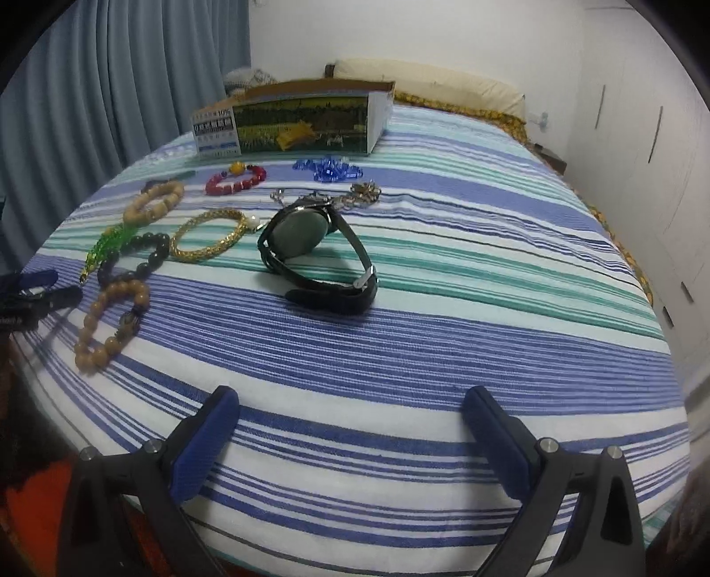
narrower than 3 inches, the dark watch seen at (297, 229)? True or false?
true

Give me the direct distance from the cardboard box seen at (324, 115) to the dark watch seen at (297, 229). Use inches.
8.7 inches

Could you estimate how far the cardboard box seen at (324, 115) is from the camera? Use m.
0.271 metres

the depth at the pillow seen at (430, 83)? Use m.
1.578 metres

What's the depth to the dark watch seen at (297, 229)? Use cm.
15.4 centimetres

